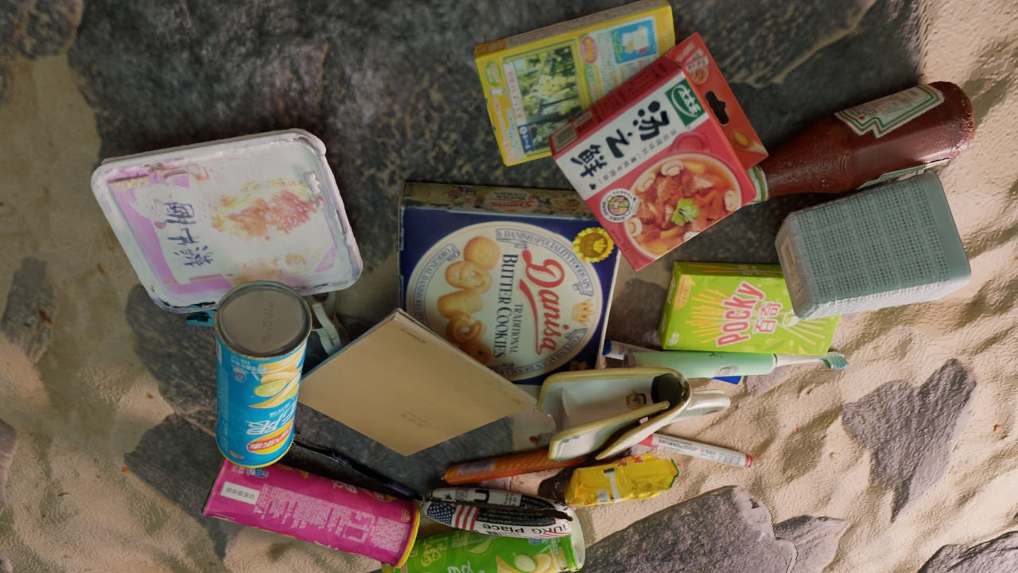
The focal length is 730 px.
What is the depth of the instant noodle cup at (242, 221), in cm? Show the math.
Edges: (117, 240), (343, 202)
Actual span parallel to the image plane ≈ 17.8 cm
Span in the image = √((343 − 117)² + (240 − 202)²) = 229 px
Depth = focal length × actual span / span in the image = 730 × 17.8 / 229 = 56.7 cm
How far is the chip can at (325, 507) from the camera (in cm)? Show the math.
Edges: (213, 483), (416, 537)
Actual span parallel to the image plane ≈ 21.8 cm
Span in the image = √((416 − 213)² + (537 − 483)²) = 210 px
Depth = focal length × actual span / span in the image = 730 × 21.8 / 210 = 75.8 cm
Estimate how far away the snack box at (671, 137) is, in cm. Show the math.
Edges: (588, 208), (739, 104)
Actual span parallel to the image plane ≈ 13.0 cm
Span in the image = √((739 − 588)² + (208 − 104)²) = 183 px
Depth = focal length × actual span / span in the image = 730 × 13.0 / 183 = 51.9 cm
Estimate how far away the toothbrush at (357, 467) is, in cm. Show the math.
Edges: (294, 438), (417, 500)
Actual span parallel to the image plane ≈ 14.5 cm
Span in the image = √((417 − 294)² + (500 − 438)²) = 138 px
Depth = focal length × actual span / span in the image = 730 × 14.5 / 138 = 76.7 cm
